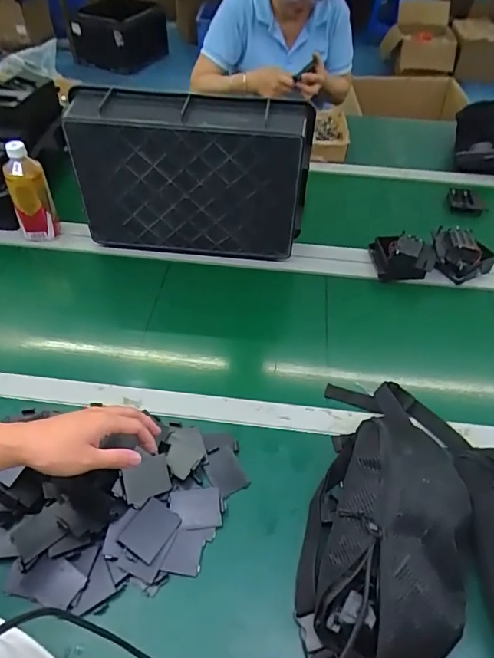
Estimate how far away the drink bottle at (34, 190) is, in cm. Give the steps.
Endpoints: (12, 140), (45, 240)
True size ≈ 19.3 cm
Size in the image = √((45 - 12)² + (240 - 140)²) = 105 px
Focal length ≈ 470 px
Depth = focal length · true size / size in the image = 470 · 19.3 / 105 = 86.4 cm
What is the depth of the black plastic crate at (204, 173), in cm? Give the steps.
Endpoints: (69, 153), (308, 171)
True size ≈ 42.7 cm
Size in the image = √((308 - 69)² + (171 - 153)²) = 240 px
Depth = focal length · true size / size in the image = 470 · 42.7 / 240 = 83.6 cm
